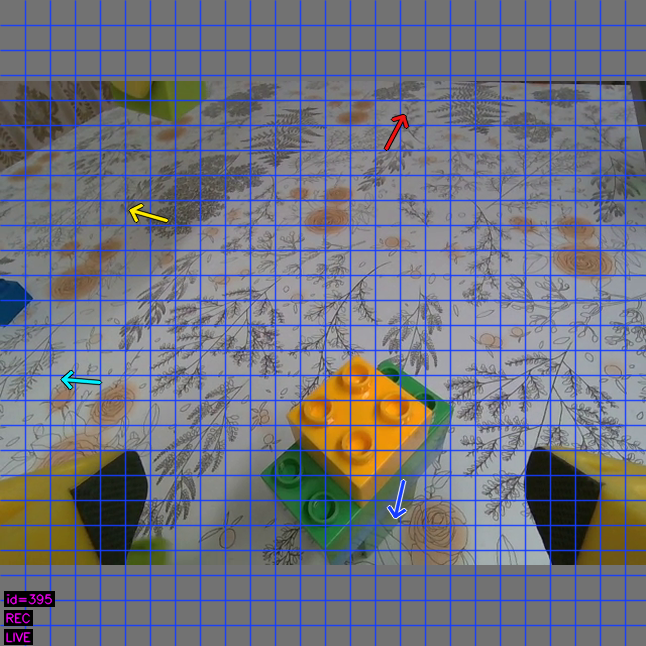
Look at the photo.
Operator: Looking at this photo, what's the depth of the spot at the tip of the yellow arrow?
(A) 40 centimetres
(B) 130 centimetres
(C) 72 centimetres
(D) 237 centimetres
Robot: (A) 40 centimetres
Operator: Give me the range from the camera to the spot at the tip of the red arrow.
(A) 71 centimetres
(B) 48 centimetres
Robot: (B) 48 centimetres
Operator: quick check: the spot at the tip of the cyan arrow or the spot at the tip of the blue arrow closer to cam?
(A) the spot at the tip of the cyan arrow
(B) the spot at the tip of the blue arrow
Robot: (B) the spot at the tip of the blue arrow
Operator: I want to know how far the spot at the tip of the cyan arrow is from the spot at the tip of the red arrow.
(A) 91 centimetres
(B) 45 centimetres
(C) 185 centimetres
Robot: (B) 45 centimetres
